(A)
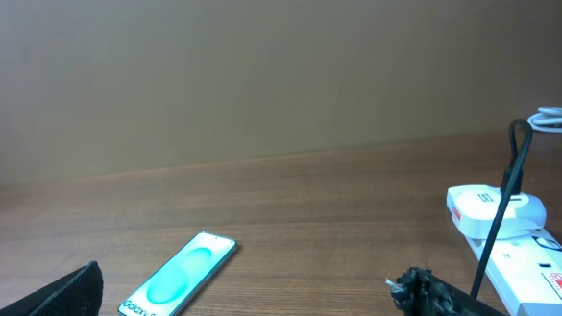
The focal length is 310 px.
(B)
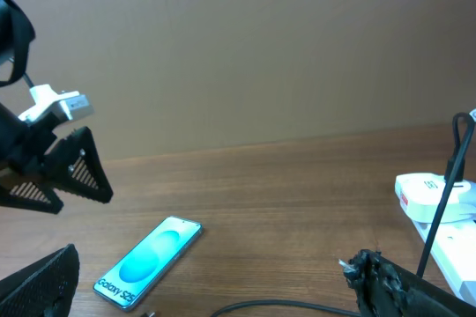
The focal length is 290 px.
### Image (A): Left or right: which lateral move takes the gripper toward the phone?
left

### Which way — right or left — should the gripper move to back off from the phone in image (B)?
right

